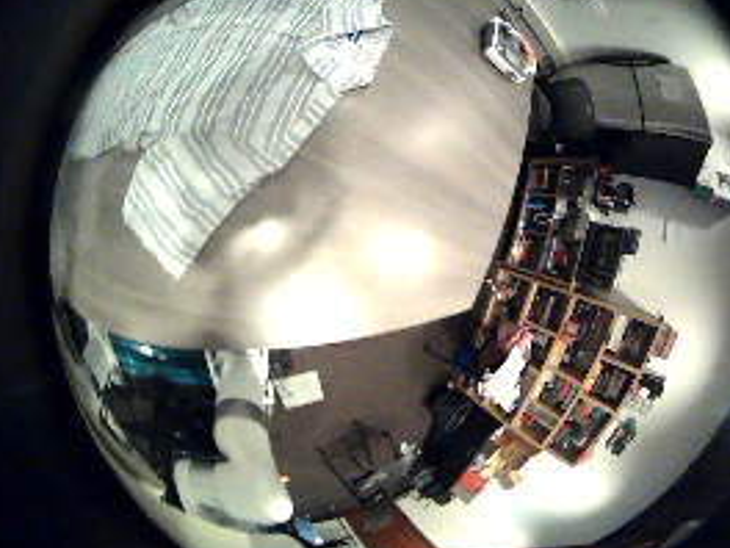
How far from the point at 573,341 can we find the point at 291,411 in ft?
7.75

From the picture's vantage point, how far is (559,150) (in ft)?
2.34

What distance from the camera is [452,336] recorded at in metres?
1.80

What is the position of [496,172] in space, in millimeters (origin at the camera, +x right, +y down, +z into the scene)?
(325, -261, 420)

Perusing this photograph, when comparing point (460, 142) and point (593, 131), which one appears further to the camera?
point (593, 131)

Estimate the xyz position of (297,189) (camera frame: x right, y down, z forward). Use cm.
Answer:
(-10.3, -11.9, 29.2)

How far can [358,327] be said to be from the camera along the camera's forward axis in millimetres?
406

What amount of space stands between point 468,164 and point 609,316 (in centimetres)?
189.2

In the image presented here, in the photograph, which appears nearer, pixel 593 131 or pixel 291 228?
pixel 291 228

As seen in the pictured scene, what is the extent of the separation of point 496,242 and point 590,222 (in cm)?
161.8

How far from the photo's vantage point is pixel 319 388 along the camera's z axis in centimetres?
136.5

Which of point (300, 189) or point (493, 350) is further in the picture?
point (493, 350)

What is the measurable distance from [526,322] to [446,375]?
98.5 centimetres

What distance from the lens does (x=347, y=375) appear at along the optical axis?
1.45 m

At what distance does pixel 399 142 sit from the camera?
31.6cm

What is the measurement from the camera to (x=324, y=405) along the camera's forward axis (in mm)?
1458

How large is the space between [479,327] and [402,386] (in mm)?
958

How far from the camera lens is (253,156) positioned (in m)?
0.24

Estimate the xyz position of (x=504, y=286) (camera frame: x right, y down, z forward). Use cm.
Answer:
(134.7, 14.7, 172.5)

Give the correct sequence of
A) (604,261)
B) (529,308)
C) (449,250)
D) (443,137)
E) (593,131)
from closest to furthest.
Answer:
(443,137) → (449,250) → (593,131) → (604,261) → (529,308)

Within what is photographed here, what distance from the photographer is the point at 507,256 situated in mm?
1684

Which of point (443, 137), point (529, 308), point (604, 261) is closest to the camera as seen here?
point (443, 137)

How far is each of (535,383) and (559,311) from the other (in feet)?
2.40
